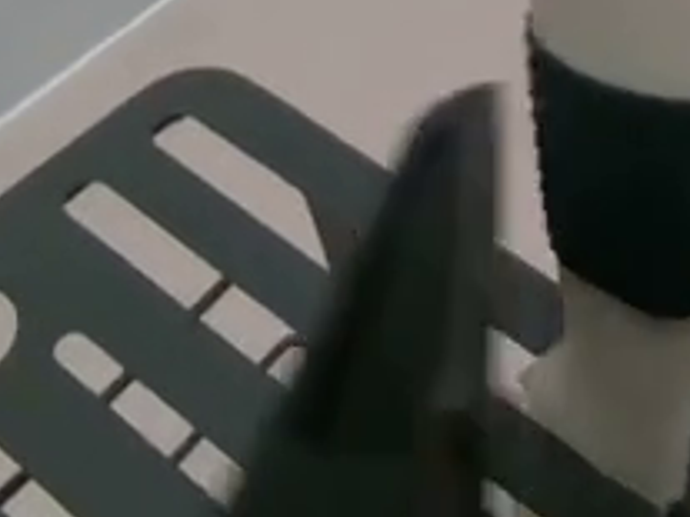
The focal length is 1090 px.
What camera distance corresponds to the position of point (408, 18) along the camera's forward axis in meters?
0.520

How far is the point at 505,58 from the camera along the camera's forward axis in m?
0.485

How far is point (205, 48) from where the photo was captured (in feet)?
1.769

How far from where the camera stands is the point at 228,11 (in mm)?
560

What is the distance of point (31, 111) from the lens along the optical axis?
0.542 m

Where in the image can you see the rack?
[8, 428]
